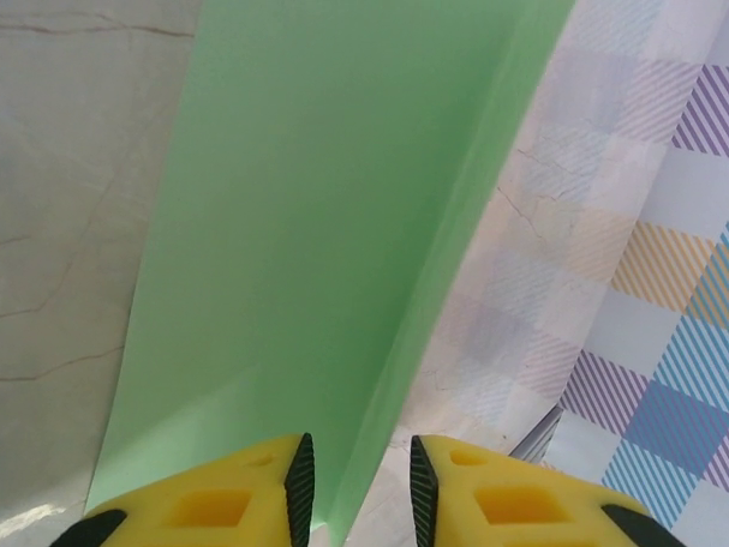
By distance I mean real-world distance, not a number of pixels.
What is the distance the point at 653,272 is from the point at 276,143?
0.576m

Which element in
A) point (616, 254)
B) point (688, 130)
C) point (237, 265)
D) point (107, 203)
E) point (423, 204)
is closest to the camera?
point (107, 203)

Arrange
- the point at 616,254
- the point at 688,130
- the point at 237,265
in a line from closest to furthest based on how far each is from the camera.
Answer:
the point at 237,265 < the point at 616,254 < the point at 688,130

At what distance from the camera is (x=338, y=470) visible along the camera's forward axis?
0.577 ft

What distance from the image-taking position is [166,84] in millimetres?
73

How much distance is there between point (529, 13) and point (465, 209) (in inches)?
2.63

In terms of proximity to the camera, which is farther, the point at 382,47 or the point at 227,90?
the point at 382,47

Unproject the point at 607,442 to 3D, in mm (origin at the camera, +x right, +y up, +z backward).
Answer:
(313, -218, -605)

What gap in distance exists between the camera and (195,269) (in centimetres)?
9.0

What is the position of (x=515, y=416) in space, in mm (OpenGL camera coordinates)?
(127, -121, -395)

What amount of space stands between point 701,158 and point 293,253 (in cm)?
56.5

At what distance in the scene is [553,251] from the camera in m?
0.287

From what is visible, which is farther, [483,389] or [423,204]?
[483,389]

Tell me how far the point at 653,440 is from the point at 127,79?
675mm

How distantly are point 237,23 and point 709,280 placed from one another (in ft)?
1.964

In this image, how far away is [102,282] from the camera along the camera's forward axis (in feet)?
0.251

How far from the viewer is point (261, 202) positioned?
0.097m

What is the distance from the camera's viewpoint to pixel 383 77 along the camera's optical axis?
112 millimetres

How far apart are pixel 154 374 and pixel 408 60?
0.093 metres

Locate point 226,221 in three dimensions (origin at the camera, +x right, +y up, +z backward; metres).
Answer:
(-0.027, 0.010, -0.092)

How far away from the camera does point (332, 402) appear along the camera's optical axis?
152 mm

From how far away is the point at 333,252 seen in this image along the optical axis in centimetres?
12.3

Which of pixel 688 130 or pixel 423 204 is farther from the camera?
pixel 688 130
